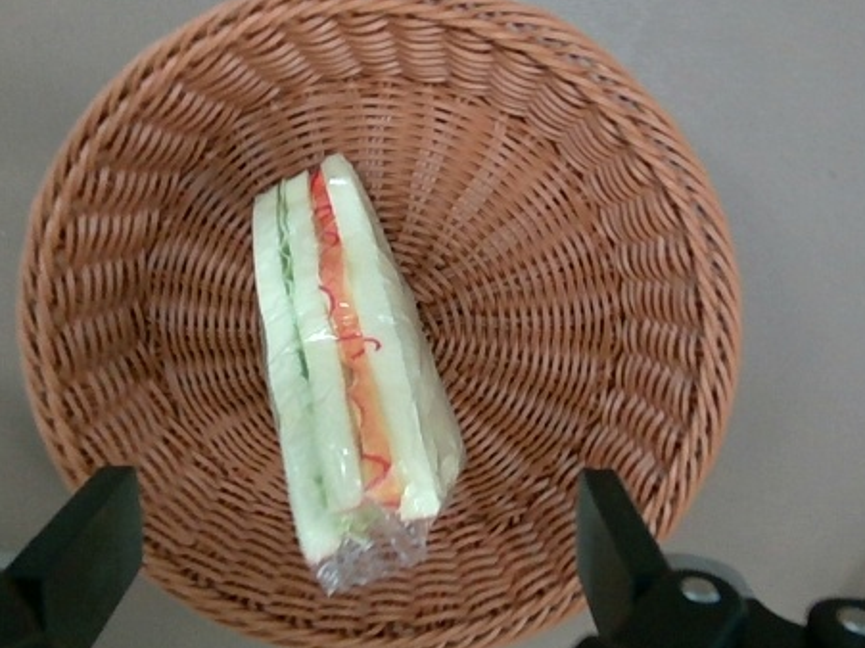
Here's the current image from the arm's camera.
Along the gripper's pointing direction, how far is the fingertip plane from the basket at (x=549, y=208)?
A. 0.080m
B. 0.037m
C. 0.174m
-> C.
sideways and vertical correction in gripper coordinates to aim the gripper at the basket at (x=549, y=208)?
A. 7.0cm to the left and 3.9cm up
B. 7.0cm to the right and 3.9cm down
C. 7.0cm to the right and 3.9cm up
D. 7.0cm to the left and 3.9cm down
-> C.
